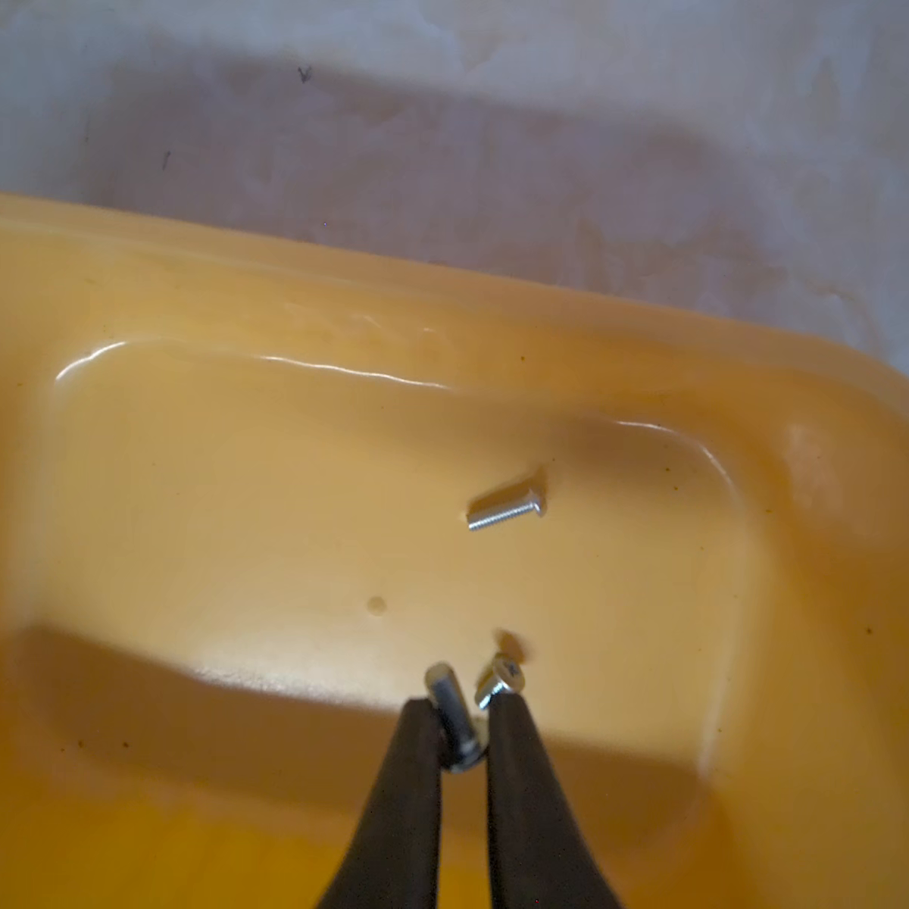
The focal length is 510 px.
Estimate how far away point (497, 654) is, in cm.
15.6
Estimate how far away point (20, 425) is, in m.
0.150
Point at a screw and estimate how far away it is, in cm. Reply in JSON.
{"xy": [496, 513], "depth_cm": 15.1}
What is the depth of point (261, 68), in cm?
15.1
